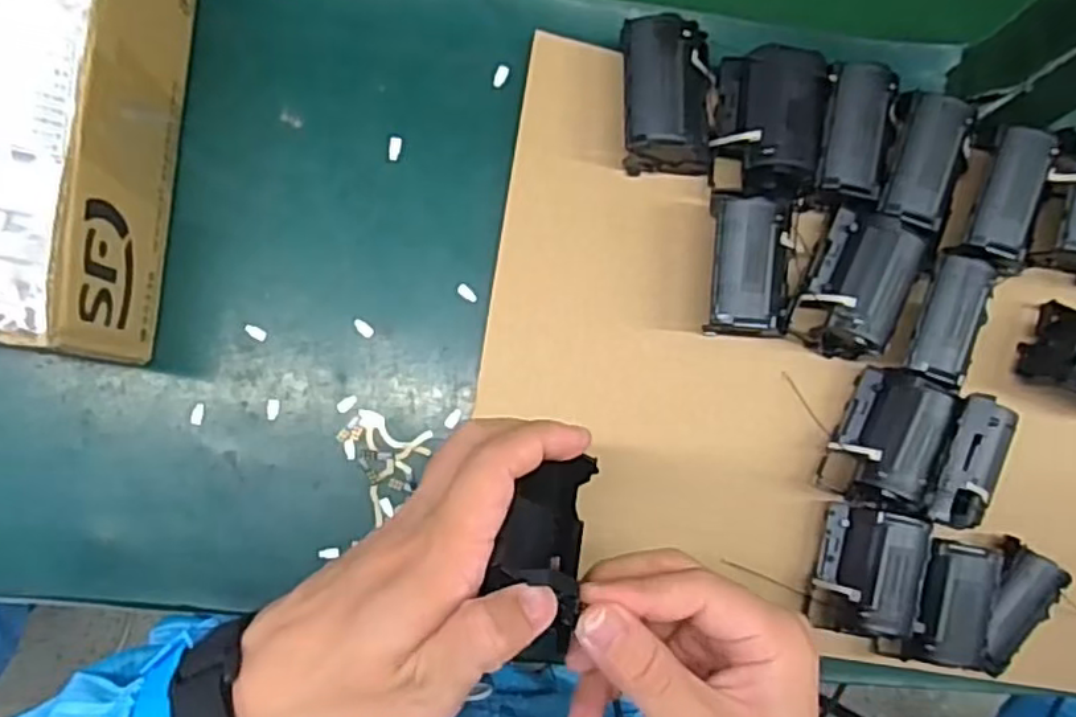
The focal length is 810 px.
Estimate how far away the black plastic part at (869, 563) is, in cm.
44.3
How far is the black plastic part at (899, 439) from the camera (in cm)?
44.2
